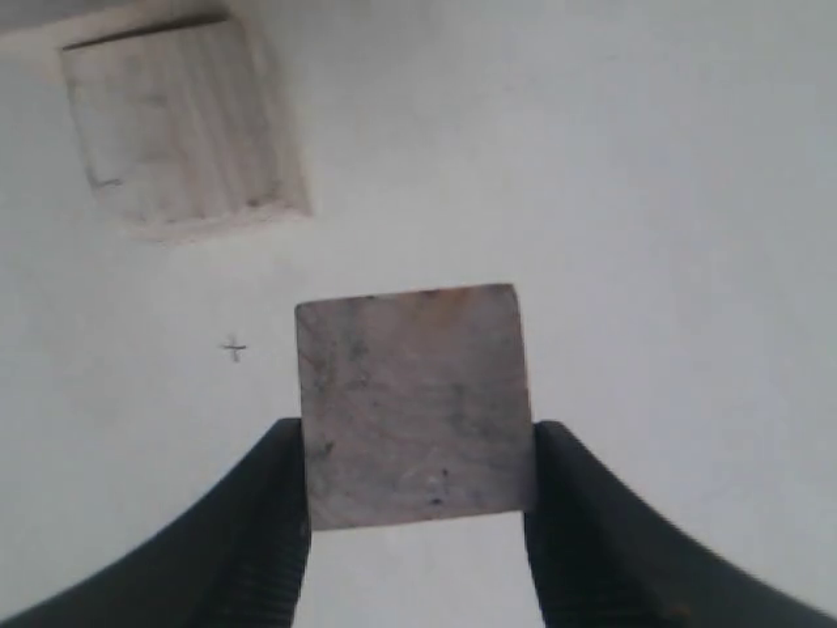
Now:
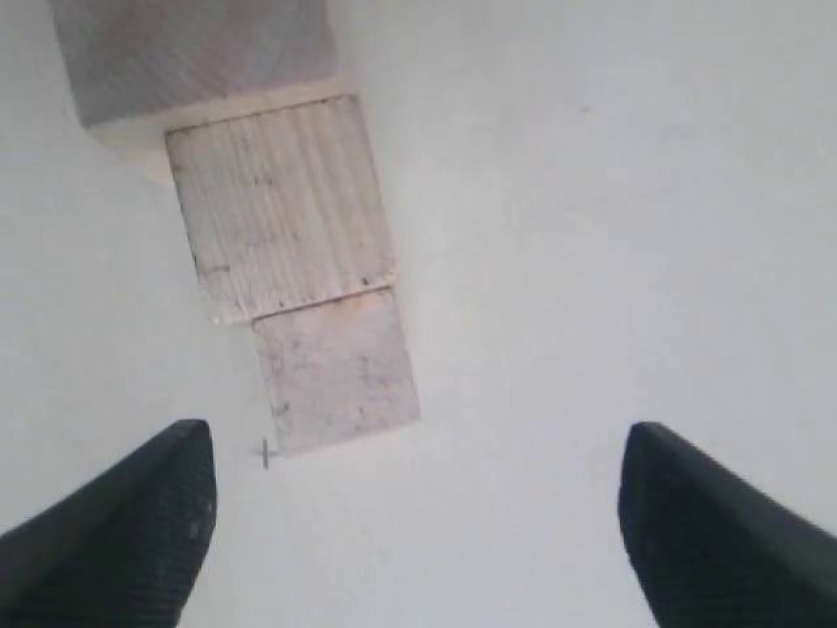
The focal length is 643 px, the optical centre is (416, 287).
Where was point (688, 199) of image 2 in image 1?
[648, 80]
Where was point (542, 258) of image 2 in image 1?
[494, 153]
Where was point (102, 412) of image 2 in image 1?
[73, 329]
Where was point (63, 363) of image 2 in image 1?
[31, 283]
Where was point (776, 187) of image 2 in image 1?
[744, 60]
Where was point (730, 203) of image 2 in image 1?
[694, 81]
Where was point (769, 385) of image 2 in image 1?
[740, 272]
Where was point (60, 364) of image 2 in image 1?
[29, 284]
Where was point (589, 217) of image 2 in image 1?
[542, 107]
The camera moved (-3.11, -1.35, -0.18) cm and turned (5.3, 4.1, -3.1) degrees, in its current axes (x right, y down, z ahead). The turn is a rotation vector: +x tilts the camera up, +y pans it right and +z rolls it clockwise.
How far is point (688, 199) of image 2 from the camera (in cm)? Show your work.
Same point in image 1: (648, 80)
Lens distortion: small
Without the rotation = (648, 80) rotated by (-5.3, -4.1, 3.1) degrees = (601, 159)
Disparity in x = 601 - 688 = -87 px
Pixels from centre = 601 - 416 = 185 px
Depth = (focal length * move right - pixels from centre * move ahead) / disparity = (643 * (-3.11) - 185 * (-0.18)) / (-87) = (-1999.73 - (-33.3)) / (-87) = -1966.43 / (-87) = 22.6 cm
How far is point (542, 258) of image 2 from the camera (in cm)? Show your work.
Same point in image 1: (494, 153)
Lens distortion: small
Without the rotation = (494, 153) rotated by (-5.3, -4.1, 3.1) degrees = (452, 218)
Disparity in x = 452 - 542 = -90 px
Pixels from centre = 452 - 416 = 36 px
Depth = (focal length * move right - pixels from centre * move ahead) / disparity = (643 * (-3.11) - 36 * (-0.18)) / (-90) = (-1999.73 - (-6.48)) / (-90) = -1993.25 / (-90) = 22.1 cm
